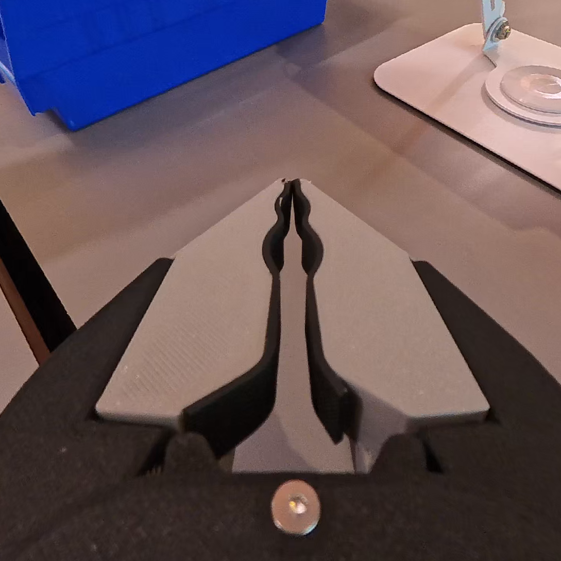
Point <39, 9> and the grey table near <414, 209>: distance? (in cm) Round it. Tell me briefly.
The segment joining point <39, 9> and the grey table near <414, 209> has a length of 25 cm.

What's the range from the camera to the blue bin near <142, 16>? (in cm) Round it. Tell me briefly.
The camera sees the blue bin near <142, 16> at a depth of 27 cm.

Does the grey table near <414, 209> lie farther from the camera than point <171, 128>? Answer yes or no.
No.

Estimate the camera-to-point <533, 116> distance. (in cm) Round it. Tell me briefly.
From the viewpoint of this photo, point <533, 116> is 28 cm away.

